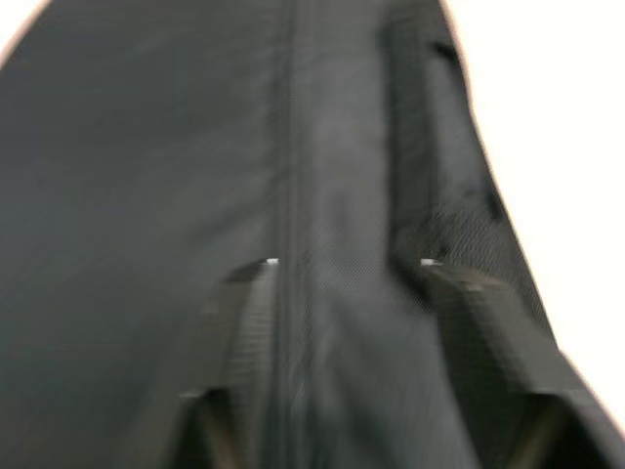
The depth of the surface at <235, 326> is 0.07m.
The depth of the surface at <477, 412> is 0.07m.
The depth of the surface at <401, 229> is 0.14m.
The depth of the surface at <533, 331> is 0.07m.
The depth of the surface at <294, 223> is 0.14m.
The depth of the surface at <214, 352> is 0.06m.
